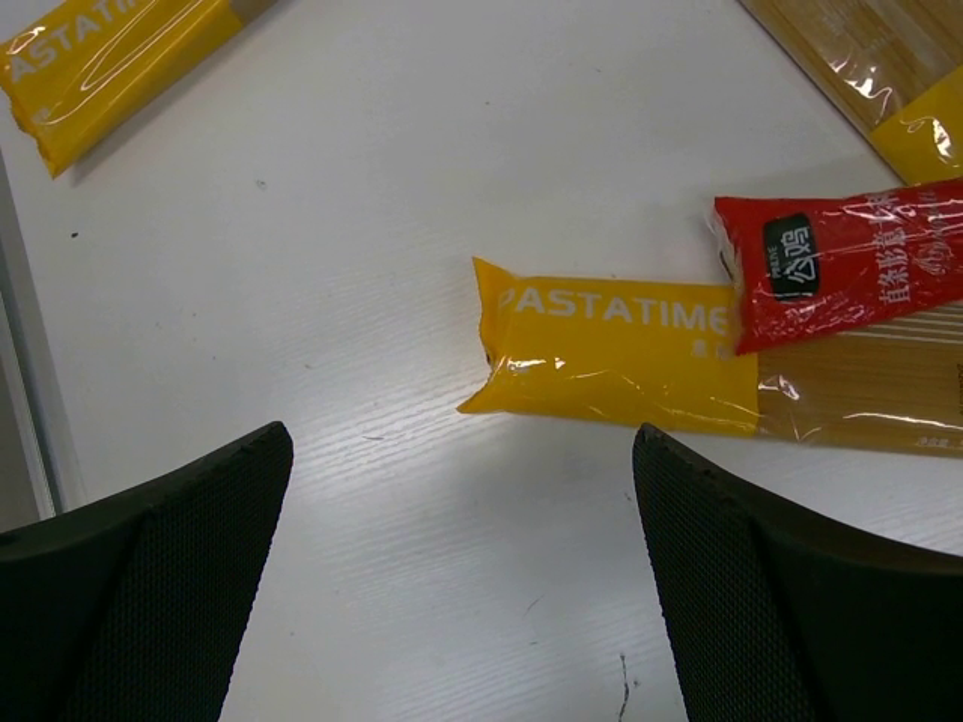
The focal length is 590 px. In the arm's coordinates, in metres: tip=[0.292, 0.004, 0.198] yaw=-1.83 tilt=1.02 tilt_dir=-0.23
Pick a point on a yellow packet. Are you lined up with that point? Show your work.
Yellow packet: pixel (620, 352)
Going straight down, the gripper lands at: (492, 441)
Error right in the picture ~ 0.067 m
Error up in the picture ~ 0.045 m
Picture right, in the arm's axes = (cos(yaw), sin(yaw)) = (cos(-1.83), sin(-1.83)) = (-0.256, -0.967)
Picture up, in the arm's axes = (-sin(yaw), cos(yaw)) = (0.967, -0.256)
Move = error right * picture right + error up * picture up = 0.067 * (-0.256, -0.967) + 0.045 * (0.967, -0.256) = (0.026, -0.076) m
Target = tip + move = (0.292, 0.004) + (0.026, -0.076) = (0.318, -0.072) m
Length of the move = sqrt(0.026**2 + (-0.076)**2) = 0.080 m
Lined up (within 0.02 m)? 0.080 >= 0.02, so no
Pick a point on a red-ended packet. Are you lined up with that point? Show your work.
Red-ended packet: pixel (820, 266)
Going straight down, the gripper lands at: (492, 441)
Error right in the picture ~ 0.154 m
Error up in the picture ~ 0.079 m
Picture right, in the arm's axes = (cos(yaw), sin(yaw)) = (cos(-1.83), sin(-1.83)) = (-0.256, -0.967)
Picture up, in the arm's axes = (-sin(yaw), cos(yaw)) = (0.967, -0.256)
Move = error right * picture right + error up * picture up = 0.154 * (-0.256, -0.967) + 0.079 * (0.967, -0.256) = (0.037, -0.169) m
Target = tip + move = (0.292, 0.004) + (0.037, -0.169) = (0.329, -0.165) m
Length of the move = sqrt(0.037**2 + (-0.169)**2) = 0.173 m
Lined up (within 0.02 m)? 0.173 >= 0.02, so no
